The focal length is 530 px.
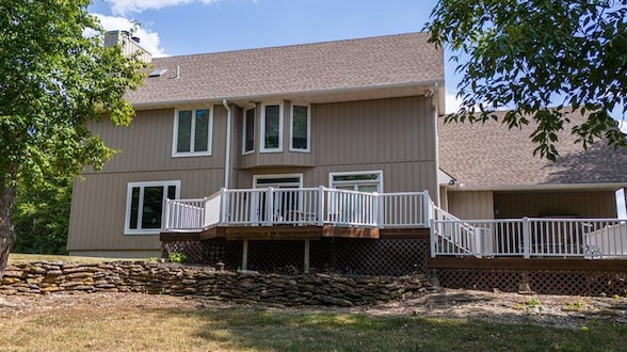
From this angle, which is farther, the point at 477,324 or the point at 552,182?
the point at 552,182

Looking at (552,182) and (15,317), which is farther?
(552,182)

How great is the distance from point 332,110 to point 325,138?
0.82 meters

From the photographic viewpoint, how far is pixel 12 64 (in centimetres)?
798

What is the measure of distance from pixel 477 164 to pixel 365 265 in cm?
616

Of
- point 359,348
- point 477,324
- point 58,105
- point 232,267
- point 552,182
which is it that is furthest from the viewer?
point 552,182

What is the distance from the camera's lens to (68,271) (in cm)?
1028

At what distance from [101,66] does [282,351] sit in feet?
20.5

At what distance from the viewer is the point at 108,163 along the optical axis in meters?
15.6

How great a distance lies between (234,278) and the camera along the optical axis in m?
9.83

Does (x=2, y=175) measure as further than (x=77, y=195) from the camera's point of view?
No

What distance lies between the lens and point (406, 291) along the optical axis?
967cm

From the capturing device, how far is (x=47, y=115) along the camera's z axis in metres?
8.57

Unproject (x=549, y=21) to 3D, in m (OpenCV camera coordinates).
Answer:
(2.40, -1.57, 5.34)

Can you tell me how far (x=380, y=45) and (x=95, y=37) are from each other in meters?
9.18

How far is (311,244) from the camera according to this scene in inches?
469

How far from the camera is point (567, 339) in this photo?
20.6ft

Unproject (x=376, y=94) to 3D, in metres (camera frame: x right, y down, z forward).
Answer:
(1.70, -2.18, 14.08)

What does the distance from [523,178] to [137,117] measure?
11.3 metres

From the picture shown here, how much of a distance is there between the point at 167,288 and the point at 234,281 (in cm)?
128

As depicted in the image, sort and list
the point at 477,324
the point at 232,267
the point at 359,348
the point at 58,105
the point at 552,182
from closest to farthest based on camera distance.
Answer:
the point at 359,348 < the point at 477,324 < the point at 58,105 < the point at 232,267 < the point at 552,182

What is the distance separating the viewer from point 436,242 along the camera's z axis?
1112 centimetres

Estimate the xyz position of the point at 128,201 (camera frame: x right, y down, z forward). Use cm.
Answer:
(-528, 72, 1519)
